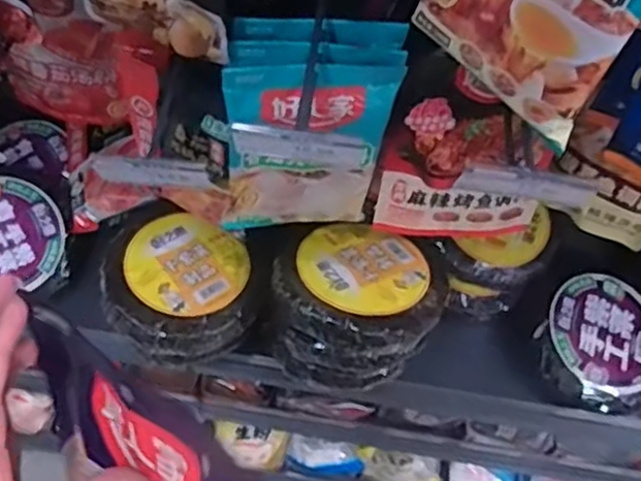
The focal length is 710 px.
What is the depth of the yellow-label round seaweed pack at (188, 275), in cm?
90.7
